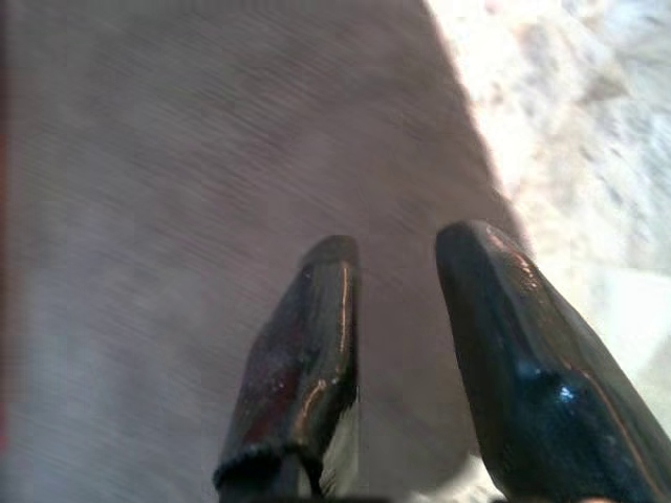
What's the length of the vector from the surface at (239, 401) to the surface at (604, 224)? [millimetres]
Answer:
Approximately 918 mm.
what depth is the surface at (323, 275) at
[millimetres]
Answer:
I'd say 73 mm.
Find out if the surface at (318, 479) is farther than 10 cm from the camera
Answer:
no
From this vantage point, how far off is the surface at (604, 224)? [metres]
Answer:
Roughly 0.808 m.
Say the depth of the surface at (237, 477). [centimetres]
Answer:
The camera is 5.7 cm from the surface at (237, 477).
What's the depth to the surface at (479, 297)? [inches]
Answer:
Somewhere near 2.7 in.
